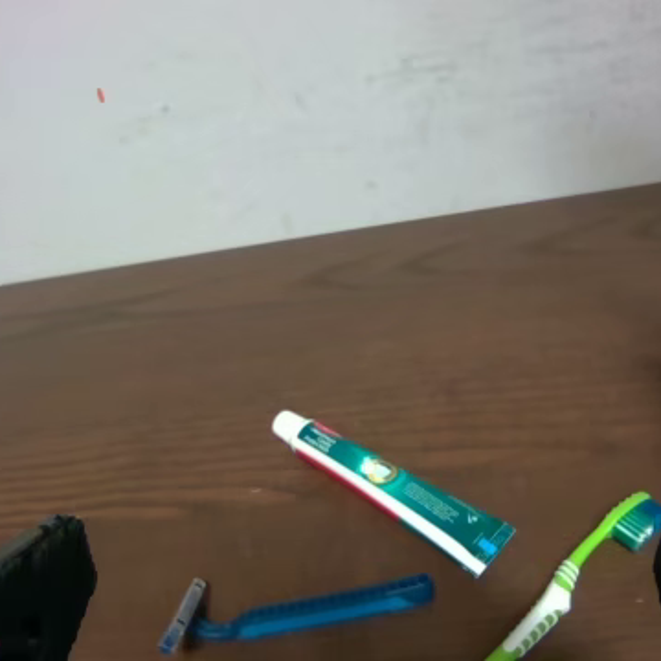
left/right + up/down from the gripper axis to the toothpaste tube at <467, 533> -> You'd move 5.1 centimeters to the right and 13.2 centimeters down.
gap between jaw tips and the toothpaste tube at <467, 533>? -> 19.6 centimeters away.
